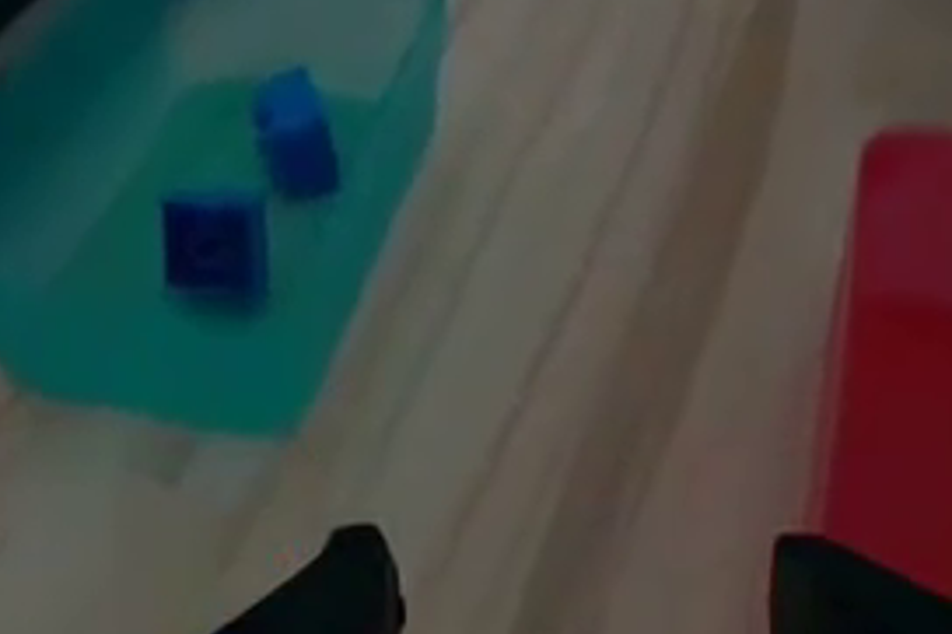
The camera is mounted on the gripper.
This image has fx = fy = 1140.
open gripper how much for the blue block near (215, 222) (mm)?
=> The blue block near (215, 222): about 35 mm.
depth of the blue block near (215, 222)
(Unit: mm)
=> Its depth is about 378 mm.
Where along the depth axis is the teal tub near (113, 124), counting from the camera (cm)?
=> It's roughly 43.5 cm from the lens.
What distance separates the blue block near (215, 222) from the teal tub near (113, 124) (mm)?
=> Around 90 mm.
